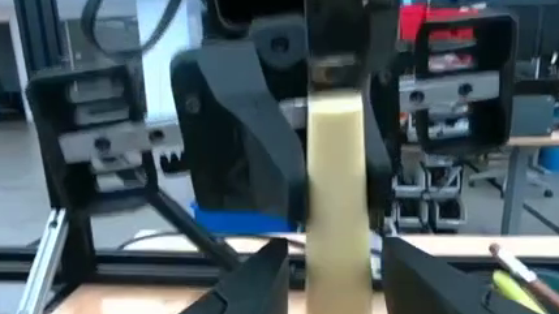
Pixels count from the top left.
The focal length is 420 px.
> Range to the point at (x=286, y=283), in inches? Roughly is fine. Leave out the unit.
4
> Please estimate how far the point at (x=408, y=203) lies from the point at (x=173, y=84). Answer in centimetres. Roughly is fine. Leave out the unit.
223
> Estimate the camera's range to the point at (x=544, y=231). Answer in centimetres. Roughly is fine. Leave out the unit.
267
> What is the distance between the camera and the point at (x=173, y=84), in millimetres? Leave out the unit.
149
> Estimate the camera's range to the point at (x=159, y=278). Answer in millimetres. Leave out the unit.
556
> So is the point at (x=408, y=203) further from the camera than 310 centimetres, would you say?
no
